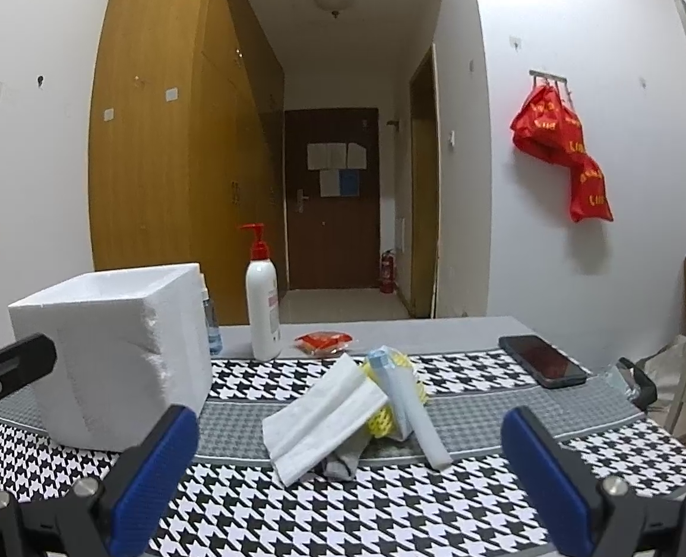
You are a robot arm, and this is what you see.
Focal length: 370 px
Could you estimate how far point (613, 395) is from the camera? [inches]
14.0 in
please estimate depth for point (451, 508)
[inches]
9.2 in
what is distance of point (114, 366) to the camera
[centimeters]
26.9 cm
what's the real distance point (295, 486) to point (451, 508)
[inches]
5.1 in
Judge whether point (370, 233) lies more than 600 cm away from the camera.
no
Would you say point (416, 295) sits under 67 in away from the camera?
no
